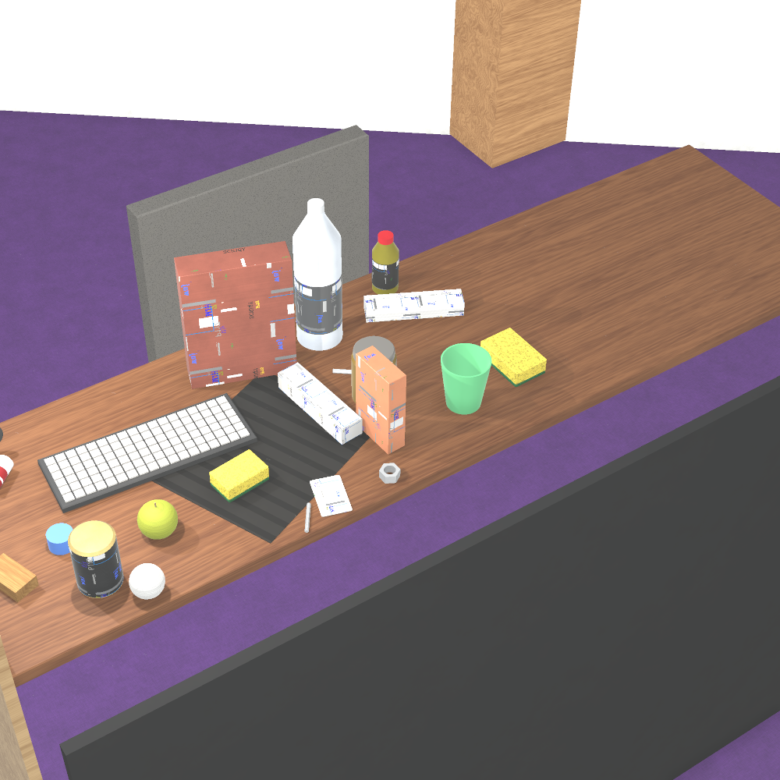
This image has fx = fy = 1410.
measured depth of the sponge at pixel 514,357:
2.61m
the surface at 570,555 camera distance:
2.20m
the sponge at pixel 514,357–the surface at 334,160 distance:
1.38m
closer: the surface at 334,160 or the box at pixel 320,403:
The box at pixel 320,403
